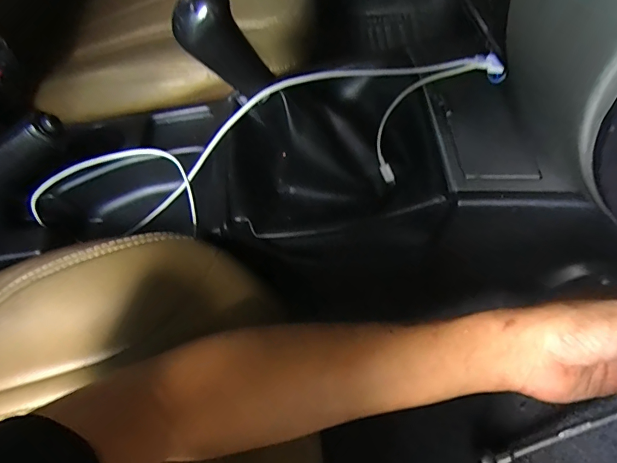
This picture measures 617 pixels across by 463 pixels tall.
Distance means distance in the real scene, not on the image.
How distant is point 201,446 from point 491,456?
39.7 cm

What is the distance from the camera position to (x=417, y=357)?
29.0 centimetres

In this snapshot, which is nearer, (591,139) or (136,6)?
(591,139)

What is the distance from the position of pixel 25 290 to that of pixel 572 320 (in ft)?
1.445

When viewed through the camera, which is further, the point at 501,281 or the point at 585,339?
the point at 501,281

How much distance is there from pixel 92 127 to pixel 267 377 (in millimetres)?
401

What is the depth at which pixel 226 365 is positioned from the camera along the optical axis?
27.8 cm

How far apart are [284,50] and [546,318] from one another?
0.451 metres

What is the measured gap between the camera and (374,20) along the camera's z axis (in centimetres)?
93.5

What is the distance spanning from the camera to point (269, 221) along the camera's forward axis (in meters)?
0.438

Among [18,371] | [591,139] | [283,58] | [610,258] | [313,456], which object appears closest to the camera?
[591,139]

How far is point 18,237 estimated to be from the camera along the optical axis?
480 millimetres

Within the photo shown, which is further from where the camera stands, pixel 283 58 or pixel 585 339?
pixel 283 58

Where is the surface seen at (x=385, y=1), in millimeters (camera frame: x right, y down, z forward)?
(172, -509, 945)

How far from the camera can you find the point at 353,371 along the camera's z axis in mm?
287

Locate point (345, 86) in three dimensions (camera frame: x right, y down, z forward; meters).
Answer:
(0.041, -0.163, 0.477)

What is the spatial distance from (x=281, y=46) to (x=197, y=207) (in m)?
0.254

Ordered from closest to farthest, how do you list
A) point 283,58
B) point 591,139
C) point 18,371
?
point 591,139 → point 18,371 → point 283,58

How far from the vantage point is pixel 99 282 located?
0.380 metres

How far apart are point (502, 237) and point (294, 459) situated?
0.282 metres

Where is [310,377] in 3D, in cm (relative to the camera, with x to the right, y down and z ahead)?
(0.1, 9.7, 28.3)

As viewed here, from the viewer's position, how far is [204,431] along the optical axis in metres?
0.271

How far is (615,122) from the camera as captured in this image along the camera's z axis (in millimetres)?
199
